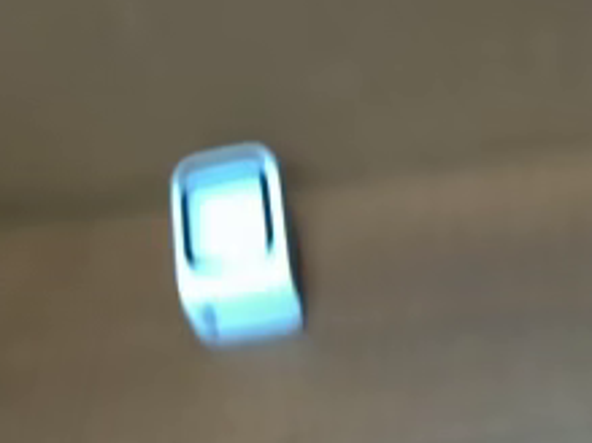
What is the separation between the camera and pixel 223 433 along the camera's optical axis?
653 millimetres

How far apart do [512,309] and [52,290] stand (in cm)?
41.1

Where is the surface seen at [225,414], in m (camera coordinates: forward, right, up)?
(0.663, -0.054, -0.148)

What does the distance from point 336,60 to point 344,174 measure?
130 millimetres

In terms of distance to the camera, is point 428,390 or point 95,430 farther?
point 95,430

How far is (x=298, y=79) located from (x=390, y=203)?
0.440 ft

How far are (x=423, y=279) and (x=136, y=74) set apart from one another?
0.283 metres

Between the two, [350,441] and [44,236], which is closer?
[350,441]

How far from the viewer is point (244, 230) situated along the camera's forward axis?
67.5cm

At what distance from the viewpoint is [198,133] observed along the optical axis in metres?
0.766

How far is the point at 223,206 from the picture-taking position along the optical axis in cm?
68.8

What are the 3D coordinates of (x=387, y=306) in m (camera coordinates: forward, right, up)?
(0.686, 0.072, -0.067)

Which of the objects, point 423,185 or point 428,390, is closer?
point 428,390

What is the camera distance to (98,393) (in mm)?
711

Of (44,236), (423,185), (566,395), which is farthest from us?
(44,236)

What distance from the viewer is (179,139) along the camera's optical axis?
77.2 centimetres

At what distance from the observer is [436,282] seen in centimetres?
68.8

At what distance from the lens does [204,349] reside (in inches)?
27.94

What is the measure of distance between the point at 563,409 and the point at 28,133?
50.9 centimetres

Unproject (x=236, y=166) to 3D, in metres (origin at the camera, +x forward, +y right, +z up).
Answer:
(0.697, -0.046, 0.042)

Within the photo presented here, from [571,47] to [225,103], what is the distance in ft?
0.897

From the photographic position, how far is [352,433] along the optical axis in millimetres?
623

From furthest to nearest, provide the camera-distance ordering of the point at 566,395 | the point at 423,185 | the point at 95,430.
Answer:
the point at 423,185 → the point at 95,430 → the point at 566,395
